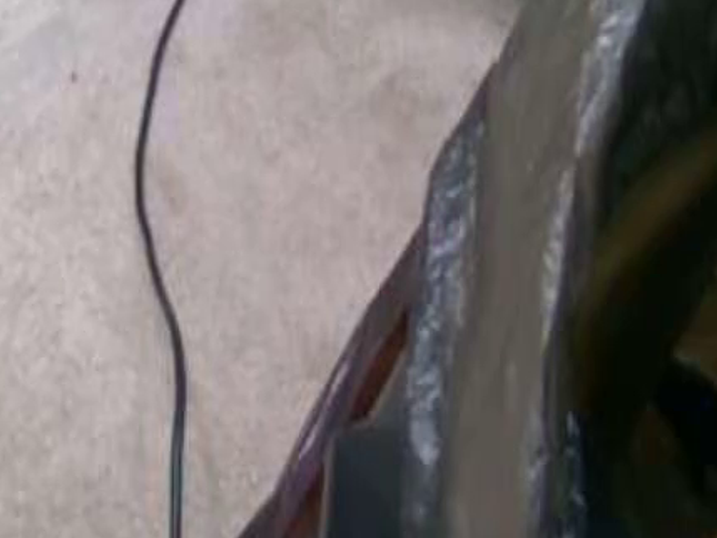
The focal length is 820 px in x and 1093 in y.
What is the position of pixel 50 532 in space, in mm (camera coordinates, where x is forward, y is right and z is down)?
(454, -170, 110)

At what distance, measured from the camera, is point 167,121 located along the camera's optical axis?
66.4 centimetres

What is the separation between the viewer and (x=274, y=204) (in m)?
0.604

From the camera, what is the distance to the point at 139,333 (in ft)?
1.763

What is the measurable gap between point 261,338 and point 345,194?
0.120 m

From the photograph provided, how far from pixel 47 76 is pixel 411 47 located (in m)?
0.304

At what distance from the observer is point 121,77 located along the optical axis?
0.698 metres

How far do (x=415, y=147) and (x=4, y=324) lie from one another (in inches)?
12.08

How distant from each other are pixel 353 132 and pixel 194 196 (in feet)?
0.421

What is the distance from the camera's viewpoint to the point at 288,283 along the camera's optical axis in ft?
1.833

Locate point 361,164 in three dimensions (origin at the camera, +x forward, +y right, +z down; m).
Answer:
(0.629, 0.004, -0.058)

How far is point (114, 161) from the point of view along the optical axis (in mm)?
637

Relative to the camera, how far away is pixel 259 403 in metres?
0.502

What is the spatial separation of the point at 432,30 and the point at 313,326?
28.0 cm

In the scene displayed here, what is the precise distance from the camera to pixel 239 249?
1.900ft

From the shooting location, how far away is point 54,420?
49.7 cm

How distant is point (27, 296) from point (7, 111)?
171 mm

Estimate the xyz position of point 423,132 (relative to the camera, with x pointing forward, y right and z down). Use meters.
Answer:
(0.649, 0.052, -0.078)
